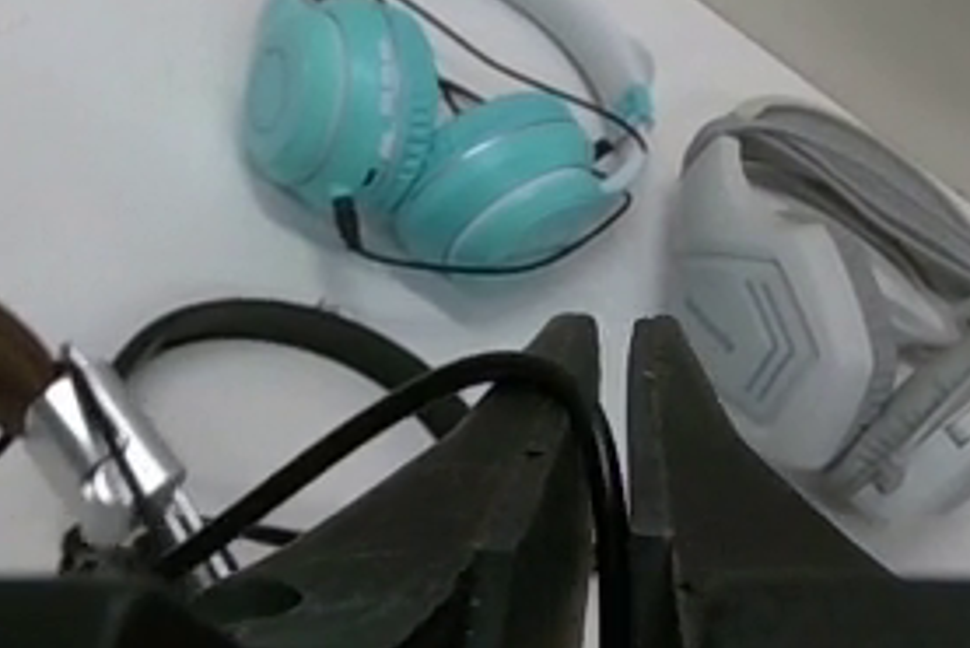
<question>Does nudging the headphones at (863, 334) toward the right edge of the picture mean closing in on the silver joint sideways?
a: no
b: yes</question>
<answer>a</answer>
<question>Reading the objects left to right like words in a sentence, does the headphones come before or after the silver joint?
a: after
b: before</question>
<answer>a</answer>
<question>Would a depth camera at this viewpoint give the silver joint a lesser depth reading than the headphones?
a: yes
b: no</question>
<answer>a</answer>
